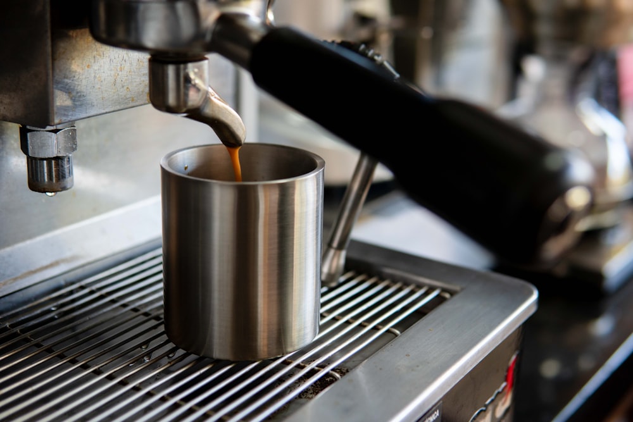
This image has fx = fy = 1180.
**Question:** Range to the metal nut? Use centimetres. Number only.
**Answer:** 48.5

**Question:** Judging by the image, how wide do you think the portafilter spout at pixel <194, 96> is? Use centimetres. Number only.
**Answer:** 2.3

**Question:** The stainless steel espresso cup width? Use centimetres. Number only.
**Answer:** 6.3

